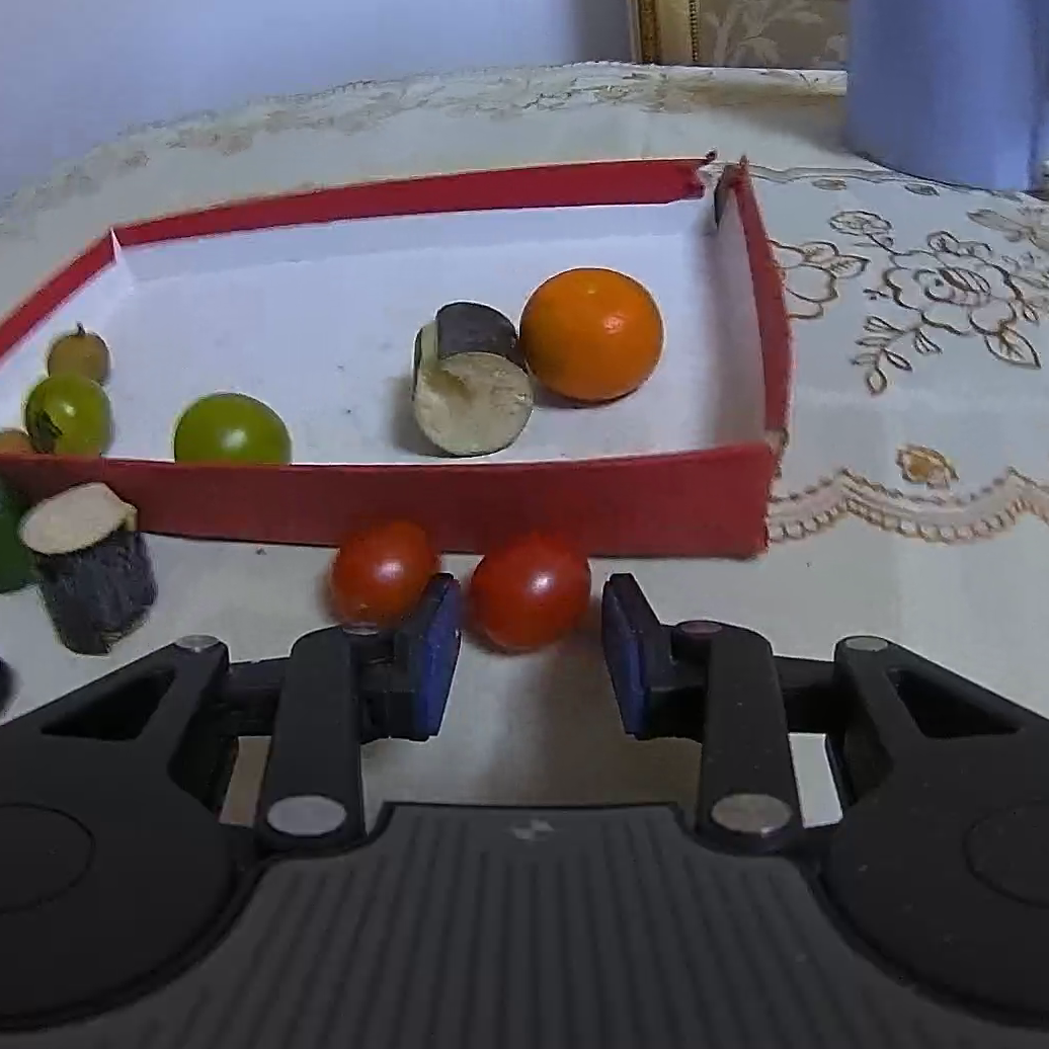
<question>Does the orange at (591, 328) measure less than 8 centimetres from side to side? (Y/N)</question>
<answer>Y.</answer>
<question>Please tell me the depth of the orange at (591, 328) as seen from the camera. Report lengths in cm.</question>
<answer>21.5 centimetres.</answer>
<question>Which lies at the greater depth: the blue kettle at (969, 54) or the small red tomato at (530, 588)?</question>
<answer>The blue kettle.</answer>
